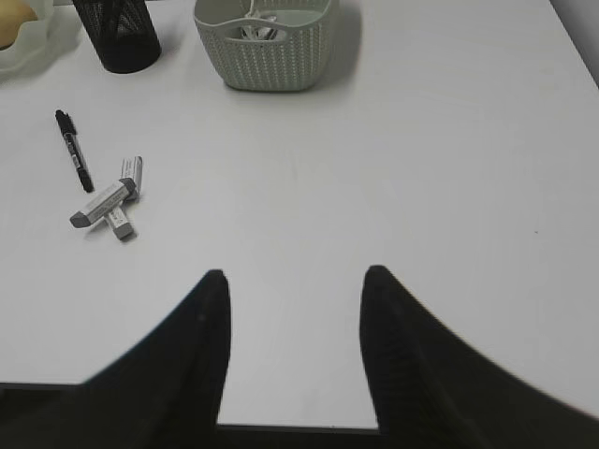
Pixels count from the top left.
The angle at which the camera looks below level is 54°.
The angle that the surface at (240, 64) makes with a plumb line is 7°.
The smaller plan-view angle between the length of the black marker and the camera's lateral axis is 59°.
